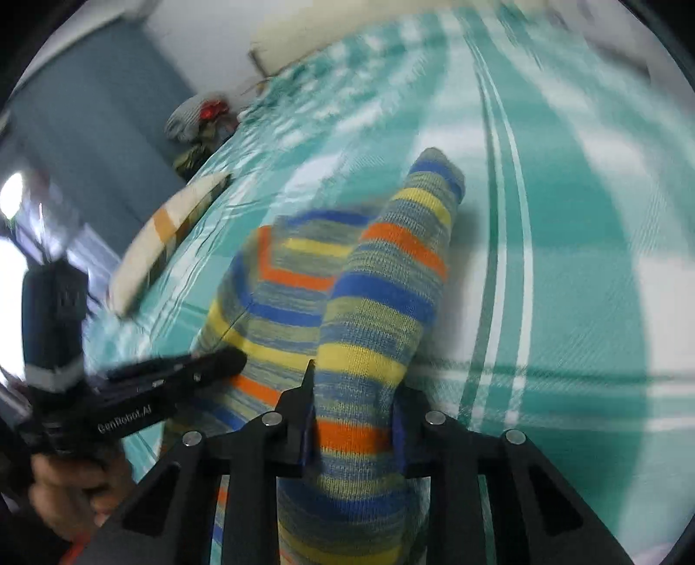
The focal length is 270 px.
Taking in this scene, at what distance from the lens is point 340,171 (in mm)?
280

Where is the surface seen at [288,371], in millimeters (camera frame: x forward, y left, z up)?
(154, 37, -45)

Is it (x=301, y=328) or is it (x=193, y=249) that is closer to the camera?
(x=301, y=328)

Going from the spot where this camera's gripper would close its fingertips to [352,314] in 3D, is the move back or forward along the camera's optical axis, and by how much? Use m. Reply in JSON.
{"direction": "back", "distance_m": 0.030}

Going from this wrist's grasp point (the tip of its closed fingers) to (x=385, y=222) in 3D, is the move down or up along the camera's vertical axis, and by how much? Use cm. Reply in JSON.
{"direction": "up", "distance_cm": 6.9}

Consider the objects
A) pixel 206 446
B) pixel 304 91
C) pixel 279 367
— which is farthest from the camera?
pixel 304 91

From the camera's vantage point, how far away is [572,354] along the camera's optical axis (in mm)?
90

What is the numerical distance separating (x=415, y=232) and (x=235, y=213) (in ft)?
1.10

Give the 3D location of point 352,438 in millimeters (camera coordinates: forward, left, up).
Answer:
(83, -1, -48)

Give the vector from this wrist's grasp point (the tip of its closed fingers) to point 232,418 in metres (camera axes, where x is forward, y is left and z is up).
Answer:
(0.023, 0.079, -0.043)

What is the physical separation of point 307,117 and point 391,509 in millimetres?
756

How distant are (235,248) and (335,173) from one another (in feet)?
0.48

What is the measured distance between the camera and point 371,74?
0.67 m

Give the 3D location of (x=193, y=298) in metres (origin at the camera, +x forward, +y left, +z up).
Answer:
(0.278, 0.185, -0.001)

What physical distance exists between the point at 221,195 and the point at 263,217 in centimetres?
26.2

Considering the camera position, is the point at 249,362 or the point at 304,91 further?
the point at 304,91

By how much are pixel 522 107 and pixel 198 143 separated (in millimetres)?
2262

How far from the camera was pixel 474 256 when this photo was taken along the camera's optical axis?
14.3cm

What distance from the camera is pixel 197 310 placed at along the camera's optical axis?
0.857ft

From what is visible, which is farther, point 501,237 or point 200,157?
point 200,157

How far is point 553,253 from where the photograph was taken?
0.12 meters

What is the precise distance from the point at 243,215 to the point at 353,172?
0.552 feet

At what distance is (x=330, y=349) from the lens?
3.82 inches

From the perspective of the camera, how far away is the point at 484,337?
118 mm

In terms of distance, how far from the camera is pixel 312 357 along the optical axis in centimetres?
15.2

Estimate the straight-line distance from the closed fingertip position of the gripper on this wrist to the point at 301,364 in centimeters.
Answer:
3.8

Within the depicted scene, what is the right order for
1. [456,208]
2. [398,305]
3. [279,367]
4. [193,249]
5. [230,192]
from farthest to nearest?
1. [230,192]
2. [193,249]
3. [279,367]
4. [456,208]
5. [398,305]
